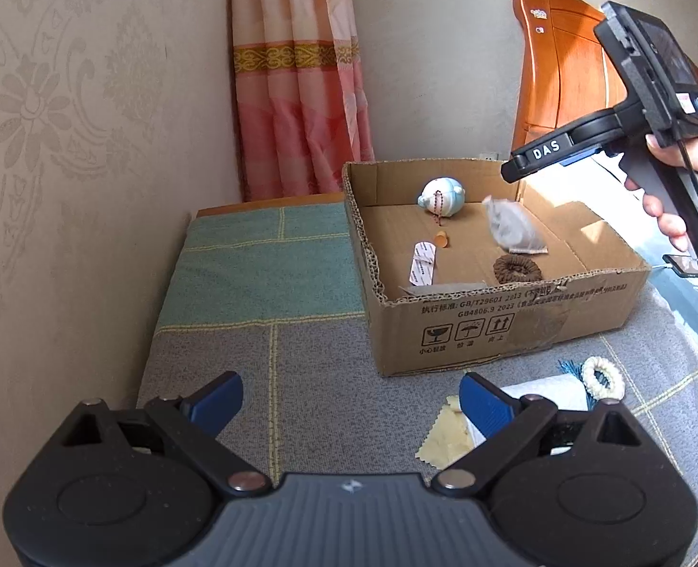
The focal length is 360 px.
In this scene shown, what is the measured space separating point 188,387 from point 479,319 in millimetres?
219

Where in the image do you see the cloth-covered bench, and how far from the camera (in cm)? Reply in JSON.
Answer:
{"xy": [269, 362], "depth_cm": 26.7}

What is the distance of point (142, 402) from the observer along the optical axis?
0.766 ft

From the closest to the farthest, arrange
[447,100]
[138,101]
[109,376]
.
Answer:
[109,376] < [138,101] < [447,100]

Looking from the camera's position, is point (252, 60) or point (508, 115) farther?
point (508, 115)

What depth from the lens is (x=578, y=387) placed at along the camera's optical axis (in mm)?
206

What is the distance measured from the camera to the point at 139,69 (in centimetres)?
27.1

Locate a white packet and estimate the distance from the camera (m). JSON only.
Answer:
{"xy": [422, 262], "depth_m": 0.326}

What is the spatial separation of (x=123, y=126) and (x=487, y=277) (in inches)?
14.59

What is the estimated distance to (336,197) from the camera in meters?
0.474

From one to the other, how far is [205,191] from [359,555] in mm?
565

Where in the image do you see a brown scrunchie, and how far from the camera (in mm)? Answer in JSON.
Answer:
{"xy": [517, 269], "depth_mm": 314}

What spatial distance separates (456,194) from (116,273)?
13.90 inches

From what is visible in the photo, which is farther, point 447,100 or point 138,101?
point 447,100

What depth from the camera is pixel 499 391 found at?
0.349ft

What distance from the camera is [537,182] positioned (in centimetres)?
39.9

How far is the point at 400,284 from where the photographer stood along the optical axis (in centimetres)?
30.4

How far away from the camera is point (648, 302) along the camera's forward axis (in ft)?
0.971

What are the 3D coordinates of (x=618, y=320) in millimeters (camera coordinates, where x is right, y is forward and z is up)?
(251, 261, -33)

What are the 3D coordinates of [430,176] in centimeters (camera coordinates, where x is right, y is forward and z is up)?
(10.0, 41.5, 13.1)
